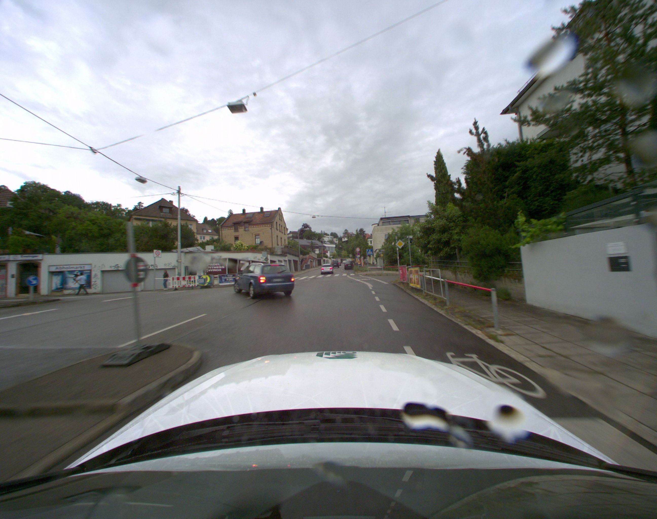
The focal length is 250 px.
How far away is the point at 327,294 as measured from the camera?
36.2 feet

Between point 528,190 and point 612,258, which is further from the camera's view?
point 528,190

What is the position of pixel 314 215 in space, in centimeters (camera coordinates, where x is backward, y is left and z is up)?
(-2816, 212, 478)

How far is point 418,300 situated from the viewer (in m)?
9.10

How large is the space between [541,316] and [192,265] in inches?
1071

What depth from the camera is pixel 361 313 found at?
7044 mm

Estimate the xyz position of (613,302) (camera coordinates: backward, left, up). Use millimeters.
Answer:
(-4561, -5199, -817)

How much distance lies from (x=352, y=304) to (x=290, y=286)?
278 cm

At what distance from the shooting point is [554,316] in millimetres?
5496

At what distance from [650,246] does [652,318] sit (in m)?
1.14

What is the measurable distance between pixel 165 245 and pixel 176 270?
18.1 feet

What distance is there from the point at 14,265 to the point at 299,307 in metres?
27.2

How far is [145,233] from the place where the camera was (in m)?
28.0

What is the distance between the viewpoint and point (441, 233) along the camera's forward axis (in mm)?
12226

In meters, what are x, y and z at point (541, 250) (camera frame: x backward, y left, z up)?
(-6.25, -5.28, 0.20)

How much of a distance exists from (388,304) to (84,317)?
933 centimetres

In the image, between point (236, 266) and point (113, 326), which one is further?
point (236, 266)

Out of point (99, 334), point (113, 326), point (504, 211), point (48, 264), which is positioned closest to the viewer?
point (99, 334)

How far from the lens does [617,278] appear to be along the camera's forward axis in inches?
176

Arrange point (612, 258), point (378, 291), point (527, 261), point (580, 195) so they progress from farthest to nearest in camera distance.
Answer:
1. point (378, 291)
2. point (580, 195)
3. point (527, 261)
4. point (612, 258)

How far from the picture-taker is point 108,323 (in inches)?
253

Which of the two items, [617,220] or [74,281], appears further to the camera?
[74,281]

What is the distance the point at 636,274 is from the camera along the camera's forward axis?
164 inches
